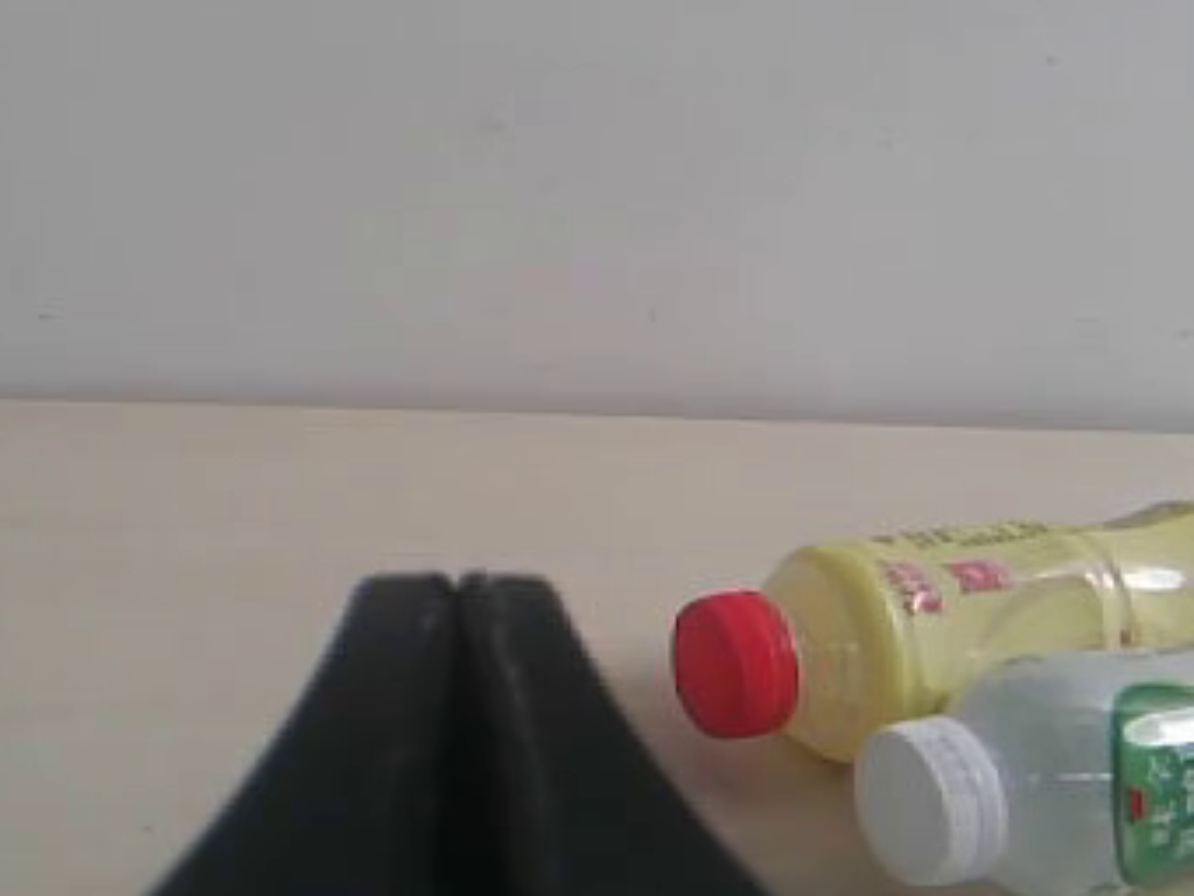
> open gripper how much for the red cap at (733, 663)?
a: 0.8 in
b: 2.8 in
c: 5.3 in
d: 1.5 in
d
> The yellow bottle at (866, 635) — depth?
a: 37.6 in
b: 19.2 in
c: 144.0 in
d: 73.6 in
b
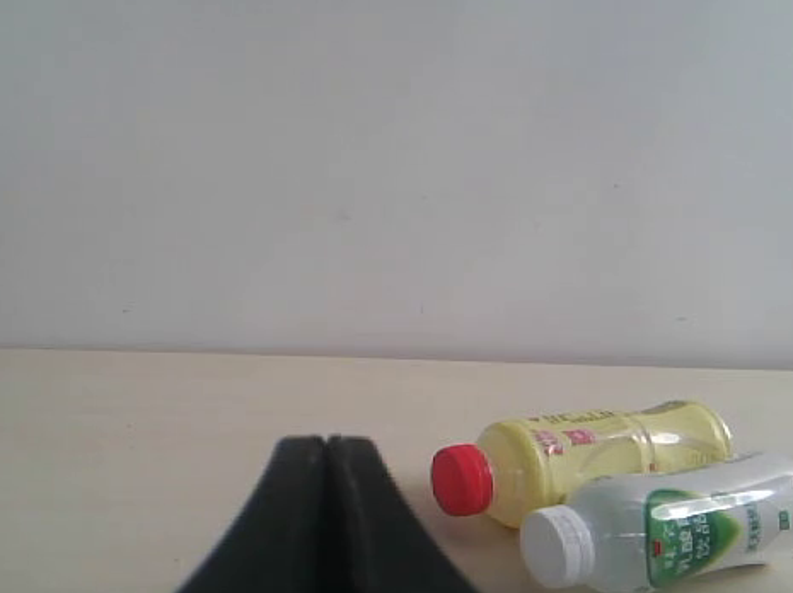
> open gripper how much for the green label at (689, 535)?
a: 6.4 in
b: 3.2 in
c: 1.6 in
c
> The white bottle at (628, 535) — depth?
a: 35.7 in
b: 8.3 in
c: 17.2 in
c
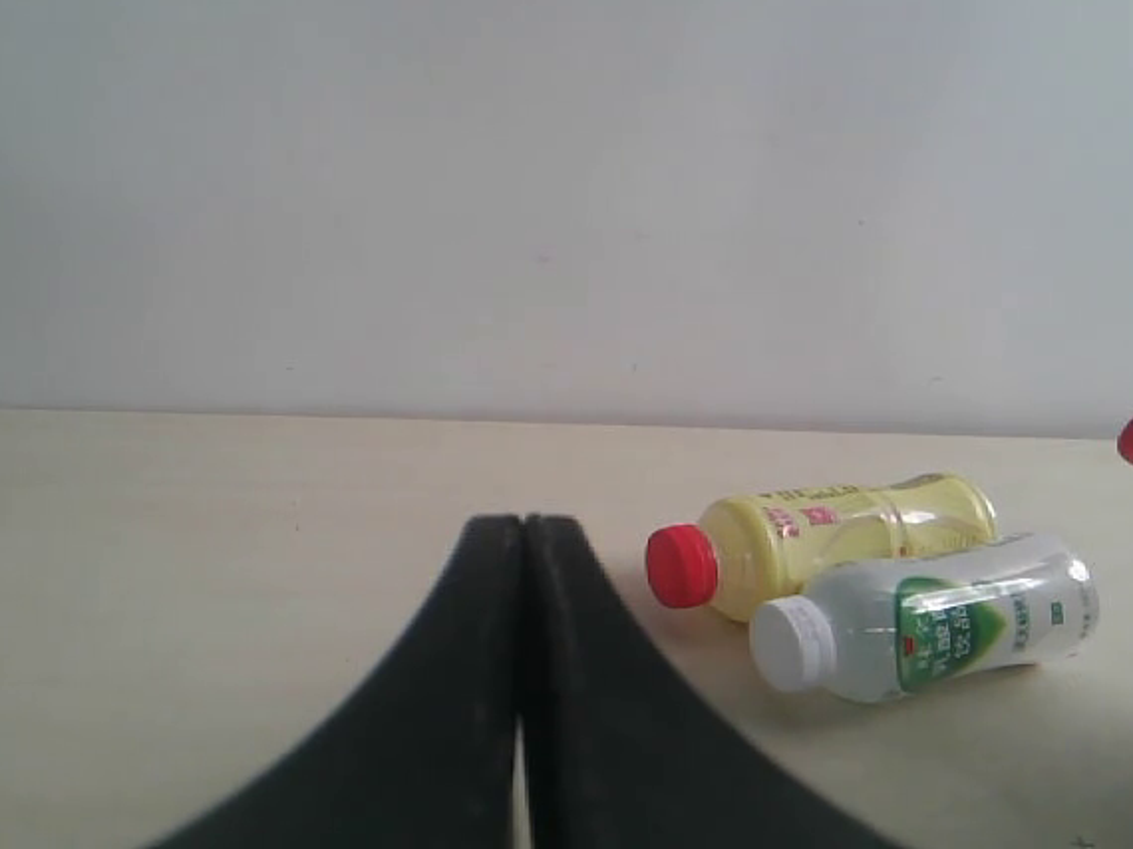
> The white bottle at (875, 631) — depth?
a: 17.2 in
b: 7.9 in
a
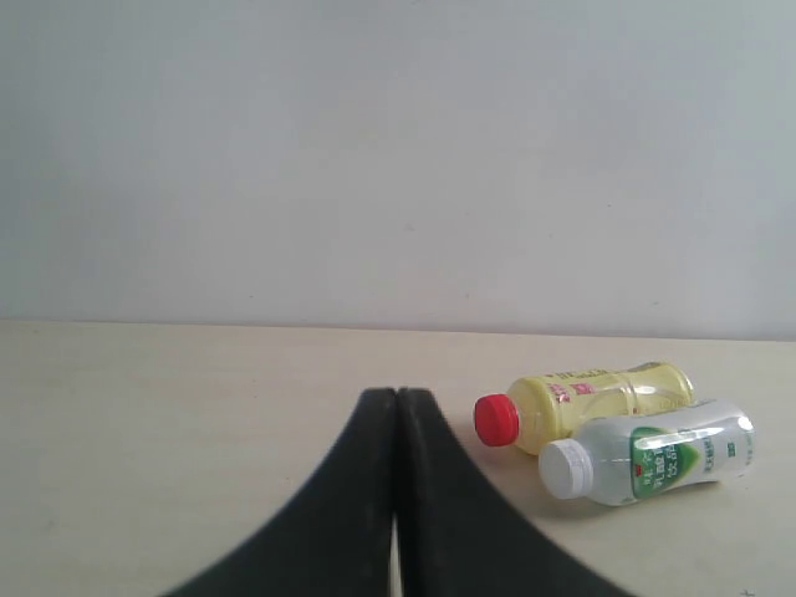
> The yellow bottle at (540, 411) — depth?
a: 34.0 in
b: 59.9 in
c: 19.2 in
d: 105.7 in
c
